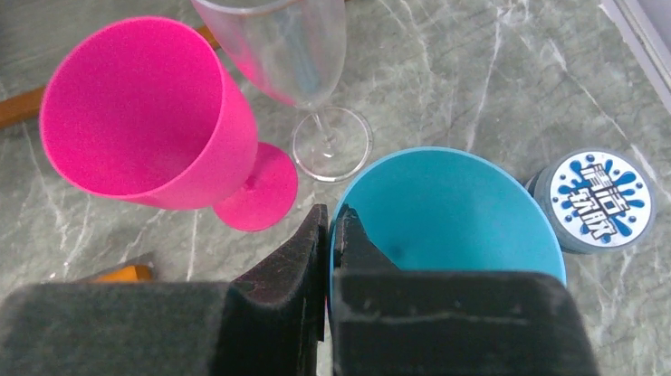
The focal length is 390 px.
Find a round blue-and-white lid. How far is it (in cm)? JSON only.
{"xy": [602, 203], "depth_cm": 23.2}
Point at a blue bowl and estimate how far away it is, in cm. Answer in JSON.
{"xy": [453, 218], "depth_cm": 16.6}
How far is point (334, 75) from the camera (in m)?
0.19
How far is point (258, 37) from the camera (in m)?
0.14
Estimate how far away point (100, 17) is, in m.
0.38
